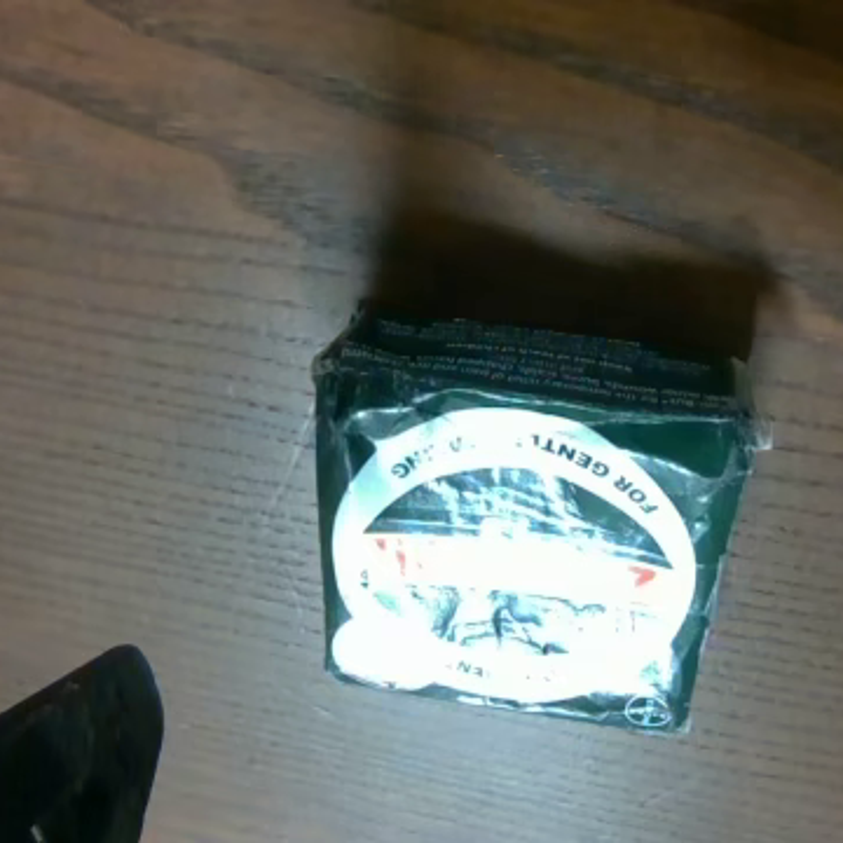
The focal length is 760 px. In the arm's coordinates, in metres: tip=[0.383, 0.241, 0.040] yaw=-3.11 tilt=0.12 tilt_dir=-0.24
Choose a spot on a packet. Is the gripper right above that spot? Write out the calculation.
Packet: at (539, 453)
Spot straight below the gripper: (542, 587)
Gap right in the picture ≈ 0.000 m
Gap up in the picture ≈ 0.023 m
Picture right, in the arm's axes = (cos(yaw), sin(yaw)) = (cos(-3.11), sin(-3.11)) = (-1.000, -0.032)
Picture up, in the arm's axes = (-sin(yaw), cos(yaw)) = (0.032, -1.000)
Move = gap right · picture right + gap up · picture up = 0.000 · (-1.000, -0.032) + 0.023 · (0.032, -1.000) = (0.001, -0.023) m
New position = tip + move = (0.383, 0.241) + (0.001, -0.023) = (0.384, 0.218) m
Length of the move = √(0.001² + (-0.023)²) = 0.023 m
Lined up (within 0.02 m)? 0.023 ≥ 0.02, so no
